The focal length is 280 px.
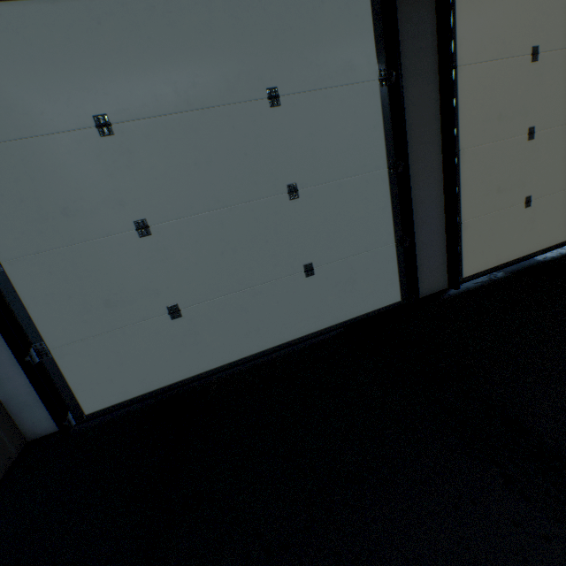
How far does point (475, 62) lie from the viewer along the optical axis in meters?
1.90

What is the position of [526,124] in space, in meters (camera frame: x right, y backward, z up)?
(1.84, -2.14, 1.20)

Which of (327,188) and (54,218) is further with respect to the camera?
(327,188)

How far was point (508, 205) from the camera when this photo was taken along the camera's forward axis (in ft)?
7.49

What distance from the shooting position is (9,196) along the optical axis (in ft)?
4.49

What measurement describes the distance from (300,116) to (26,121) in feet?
4.47

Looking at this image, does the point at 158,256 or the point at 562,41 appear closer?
the point at 158,256

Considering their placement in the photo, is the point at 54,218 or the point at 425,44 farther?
the point at 425,44

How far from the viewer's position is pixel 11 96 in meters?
1.29

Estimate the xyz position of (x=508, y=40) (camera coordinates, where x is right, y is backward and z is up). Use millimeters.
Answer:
(1532, -1927, 1653)

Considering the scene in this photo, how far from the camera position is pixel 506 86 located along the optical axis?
6.59 feet

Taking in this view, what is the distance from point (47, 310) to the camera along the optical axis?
1.53 meters

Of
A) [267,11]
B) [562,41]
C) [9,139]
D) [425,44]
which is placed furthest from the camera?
[562,41]

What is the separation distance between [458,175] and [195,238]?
1920mm

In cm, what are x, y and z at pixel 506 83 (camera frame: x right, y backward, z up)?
(158, -200, 141)

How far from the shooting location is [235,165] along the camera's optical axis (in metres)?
1.63

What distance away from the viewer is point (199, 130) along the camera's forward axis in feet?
5.02

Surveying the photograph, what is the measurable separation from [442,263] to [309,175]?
133 centimetres

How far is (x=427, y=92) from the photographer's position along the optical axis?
1.88 metres

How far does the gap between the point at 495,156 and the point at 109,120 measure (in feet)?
8.45

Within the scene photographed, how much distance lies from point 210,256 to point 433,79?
1867 mm

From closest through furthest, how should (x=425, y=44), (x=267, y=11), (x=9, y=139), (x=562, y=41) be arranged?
(x=9, y=139), (x=267, y=11), (x=425, y=44), (x=562, y=41)

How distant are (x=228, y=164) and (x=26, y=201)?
40.0 inches
